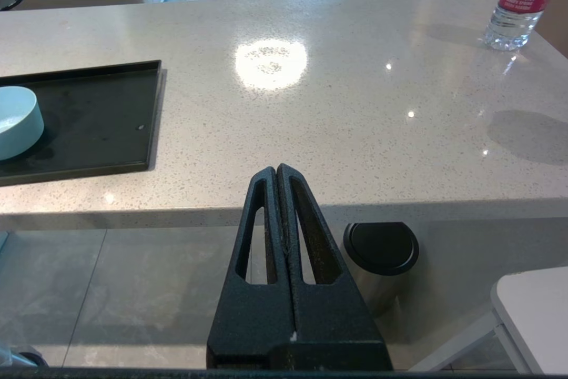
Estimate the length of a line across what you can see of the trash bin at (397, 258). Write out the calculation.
Actual size ≈ 17.5 cm
Edges: (359, 271), (418, 252)
Apparent size = √((418 − 359)² + (271 − 252)²) = 62 px
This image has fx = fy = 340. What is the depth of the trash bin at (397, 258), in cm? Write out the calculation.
Depth = focal length × actual size / apparent size = 340 × 17.5 / 62 = 96.0 cm
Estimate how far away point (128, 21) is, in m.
0.711
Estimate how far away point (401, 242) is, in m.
0.943
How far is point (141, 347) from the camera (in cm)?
108.2
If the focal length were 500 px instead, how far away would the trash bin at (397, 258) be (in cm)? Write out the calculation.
Depth = focal length × actual size / apparent size = 500 × 17.5 / 62 = 141.1 cm
